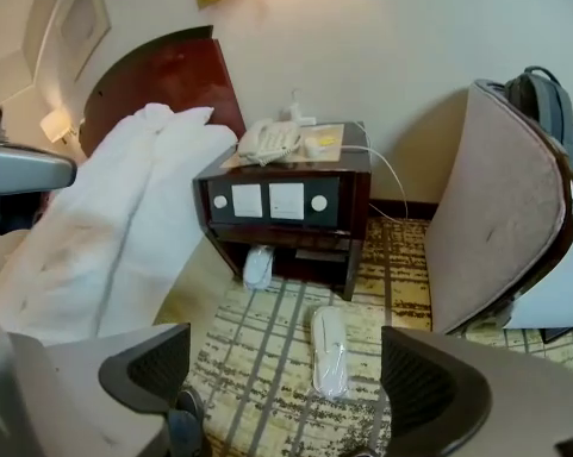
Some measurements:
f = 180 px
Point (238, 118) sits 0.77 m from the camera.
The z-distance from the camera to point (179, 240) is 0.53 m.
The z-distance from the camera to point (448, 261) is 0.49 m.
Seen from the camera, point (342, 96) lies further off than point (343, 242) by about 0.17 m.
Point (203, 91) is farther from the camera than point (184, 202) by 0.16 m.
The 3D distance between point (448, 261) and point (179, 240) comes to 0.90 m.
